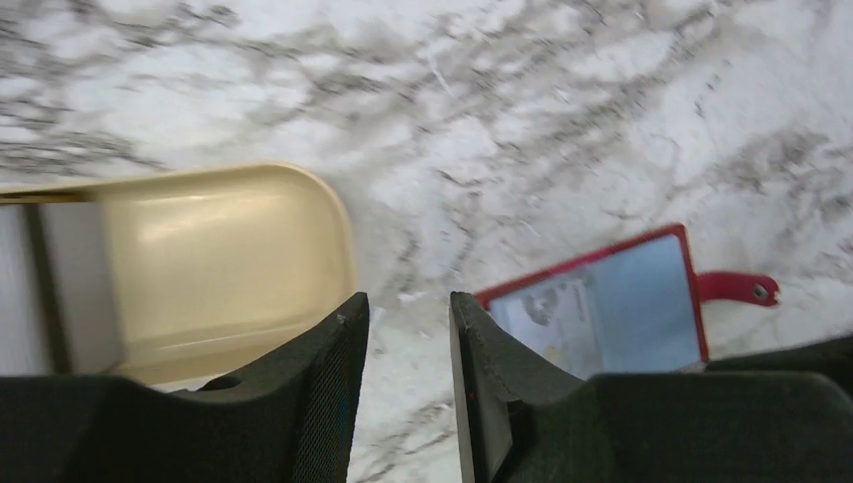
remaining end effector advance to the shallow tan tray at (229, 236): 8.1 cm.
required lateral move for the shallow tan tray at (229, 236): Left.
